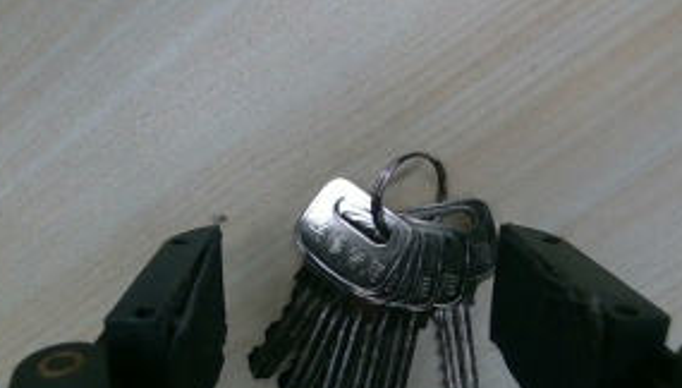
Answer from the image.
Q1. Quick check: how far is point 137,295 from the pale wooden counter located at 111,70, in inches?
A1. 2.8 inches

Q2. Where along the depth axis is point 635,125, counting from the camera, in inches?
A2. 4.9 inches

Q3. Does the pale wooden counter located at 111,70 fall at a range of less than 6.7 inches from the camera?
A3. yes

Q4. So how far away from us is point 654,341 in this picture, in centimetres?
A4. 6.7 centimetres

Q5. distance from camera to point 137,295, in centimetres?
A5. 7.0 centimetres

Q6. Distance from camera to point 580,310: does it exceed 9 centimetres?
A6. no

